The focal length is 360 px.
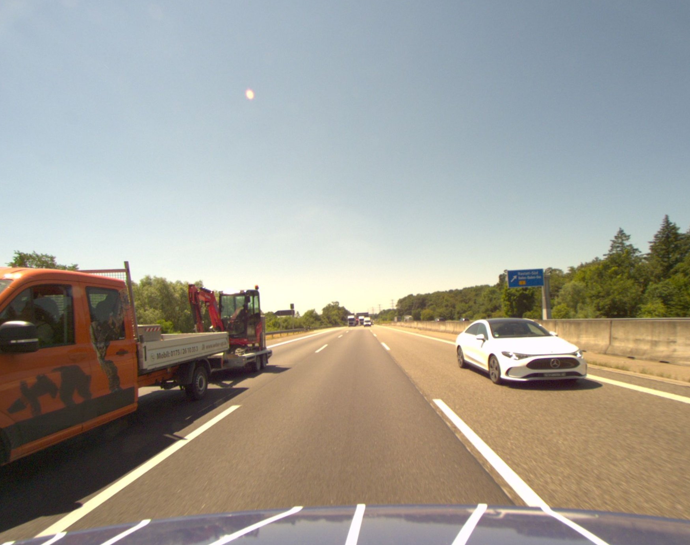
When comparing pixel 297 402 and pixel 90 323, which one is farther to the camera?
pixel 297 402

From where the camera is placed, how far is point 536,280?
5495cm

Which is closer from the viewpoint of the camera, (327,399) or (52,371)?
(52,371)

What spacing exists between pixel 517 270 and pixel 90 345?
59.1 m

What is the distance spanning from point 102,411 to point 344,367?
27.9 feet

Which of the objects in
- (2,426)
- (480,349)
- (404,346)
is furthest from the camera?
(404,346)

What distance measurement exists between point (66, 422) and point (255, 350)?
8.21 metres

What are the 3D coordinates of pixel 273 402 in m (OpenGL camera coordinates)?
(-1.48, -2.73, -7.31)

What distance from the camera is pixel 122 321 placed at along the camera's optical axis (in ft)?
17.3

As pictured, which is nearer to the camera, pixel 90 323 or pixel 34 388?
pixel 34 388

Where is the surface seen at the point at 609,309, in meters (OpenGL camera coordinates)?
(38.01, -5.31, -49.33)

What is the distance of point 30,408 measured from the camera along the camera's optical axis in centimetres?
364

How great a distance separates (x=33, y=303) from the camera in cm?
396

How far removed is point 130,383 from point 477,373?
8.52 meters

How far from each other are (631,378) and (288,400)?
322 inches

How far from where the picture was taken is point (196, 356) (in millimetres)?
7100

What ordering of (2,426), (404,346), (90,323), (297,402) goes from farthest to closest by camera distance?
(404,346), (297,402), (90,323), (2,426)

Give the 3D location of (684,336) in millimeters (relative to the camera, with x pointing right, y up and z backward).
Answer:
(8793, -1635, -8690)

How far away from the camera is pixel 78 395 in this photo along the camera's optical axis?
4.24 metres

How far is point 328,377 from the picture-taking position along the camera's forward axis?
34.2 feet

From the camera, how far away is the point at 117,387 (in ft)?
15.9

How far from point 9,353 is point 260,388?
19.7 ft

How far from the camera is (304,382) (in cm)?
962
